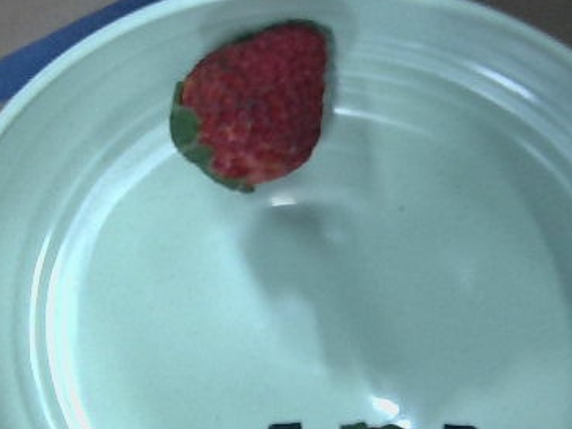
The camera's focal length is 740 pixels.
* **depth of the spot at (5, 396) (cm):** 20.7
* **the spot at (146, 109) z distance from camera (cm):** 18.4
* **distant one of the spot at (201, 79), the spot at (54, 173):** spot at (54, 173)
